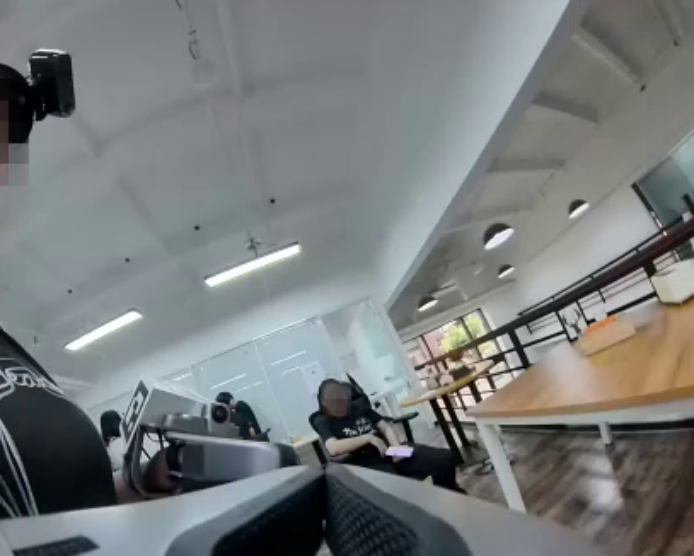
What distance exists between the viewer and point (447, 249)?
612.9cm

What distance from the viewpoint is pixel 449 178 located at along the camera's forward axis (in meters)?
2.363

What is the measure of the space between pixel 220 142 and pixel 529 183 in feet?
20.597

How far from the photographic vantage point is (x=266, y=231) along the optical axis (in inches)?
156.74

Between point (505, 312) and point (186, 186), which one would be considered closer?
point (186, 186)

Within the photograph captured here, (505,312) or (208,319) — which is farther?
(505,312)

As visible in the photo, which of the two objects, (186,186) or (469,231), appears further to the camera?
(469,231)

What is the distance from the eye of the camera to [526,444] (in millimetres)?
1800

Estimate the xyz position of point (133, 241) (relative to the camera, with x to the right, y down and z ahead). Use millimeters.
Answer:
(-2871, -646, 2917)

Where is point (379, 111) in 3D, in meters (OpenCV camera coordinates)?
(0.405, -1.992, 2.956)

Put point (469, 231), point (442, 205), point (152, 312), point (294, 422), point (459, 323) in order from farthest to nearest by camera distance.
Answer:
1. point (459, 323)
2. point (469, 231)
3. point (152, 312)
4. point (294, 422)
5. point (442, 205)

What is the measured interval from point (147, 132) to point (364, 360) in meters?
4.380

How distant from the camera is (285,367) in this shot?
150.48 inches

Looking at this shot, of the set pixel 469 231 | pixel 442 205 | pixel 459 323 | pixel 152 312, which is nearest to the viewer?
pixel 442 205

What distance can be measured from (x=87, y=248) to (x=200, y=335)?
2.226 meters

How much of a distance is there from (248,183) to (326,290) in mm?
2182

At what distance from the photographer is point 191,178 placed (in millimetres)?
2783

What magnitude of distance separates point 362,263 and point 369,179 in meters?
1.613

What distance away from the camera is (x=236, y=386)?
3.567m

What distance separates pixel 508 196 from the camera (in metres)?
5.658

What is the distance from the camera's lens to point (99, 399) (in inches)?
120.26

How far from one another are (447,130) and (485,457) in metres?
3.040

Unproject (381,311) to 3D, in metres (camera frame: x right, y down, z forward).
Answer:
(0.597, 0.564, 4.443)
